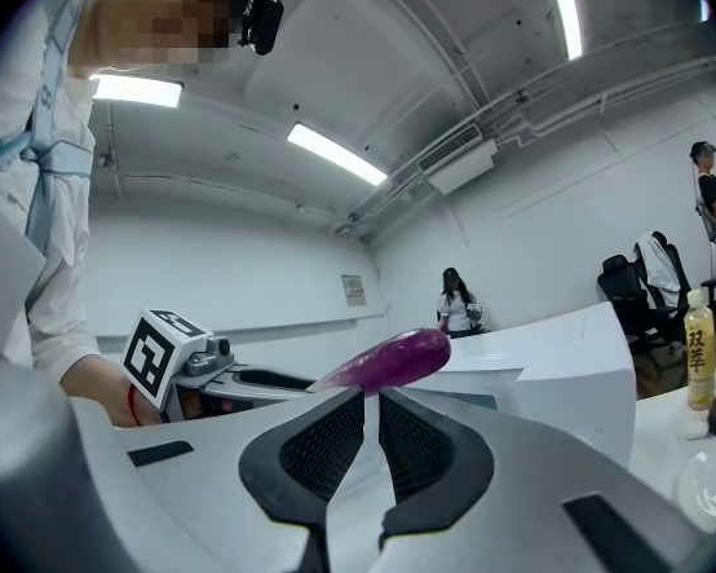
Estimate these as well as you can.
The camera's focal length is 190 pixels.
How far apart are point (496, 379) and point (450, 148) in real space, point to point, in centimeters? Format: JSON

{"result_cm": 282.1}

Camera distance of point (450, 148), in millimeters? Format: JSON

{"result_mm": 2026}

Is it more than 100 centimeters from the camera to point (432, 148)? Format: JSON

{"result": true}

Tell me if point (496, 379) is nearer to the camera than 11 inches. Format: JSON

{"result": true}

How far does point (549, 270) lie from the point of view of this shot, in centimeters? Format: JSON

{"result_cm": 185.1}

